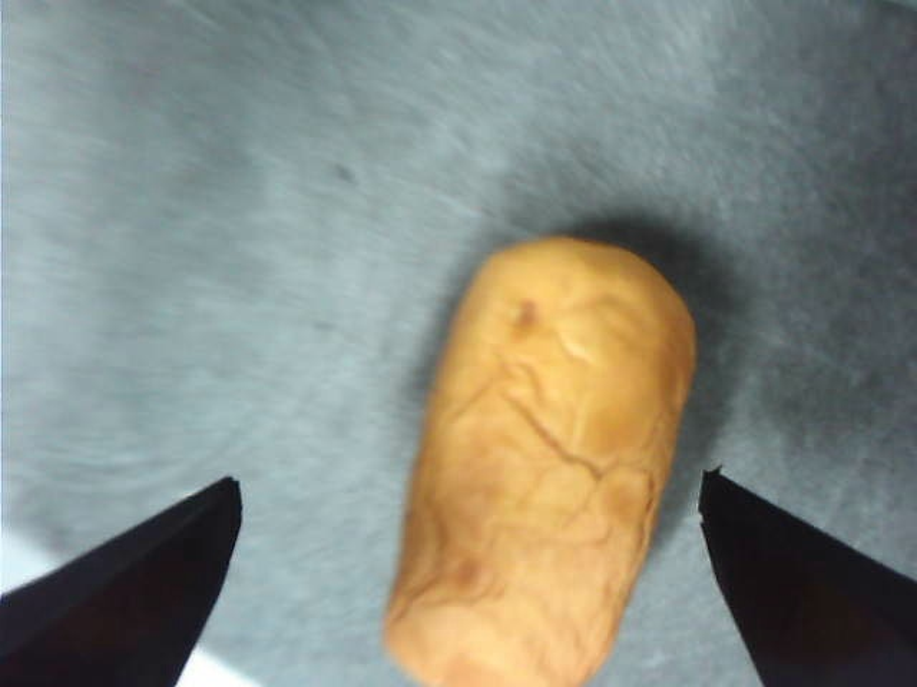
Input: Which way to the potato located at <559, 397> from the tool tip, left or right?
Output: right
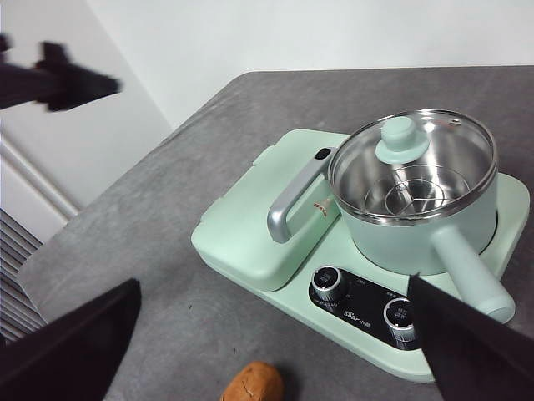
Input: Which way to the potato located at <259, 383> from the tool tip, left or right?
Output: left
